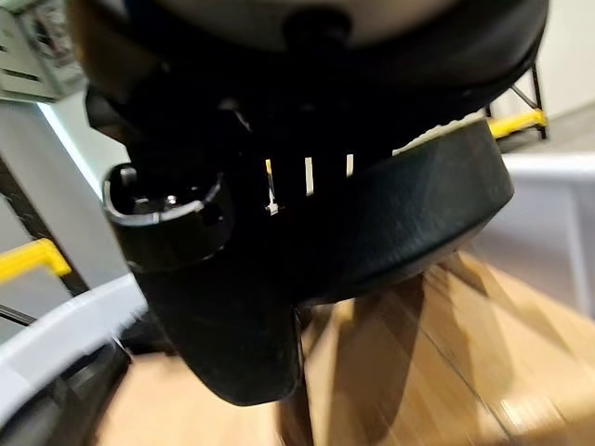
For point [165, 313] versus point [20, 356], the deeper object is point [20, 356].
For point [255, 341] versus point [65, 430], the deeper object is point [65, 430].
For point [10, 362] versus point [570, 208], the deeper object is point [10, 362].
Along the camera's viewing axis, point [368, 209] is 6 cm out.
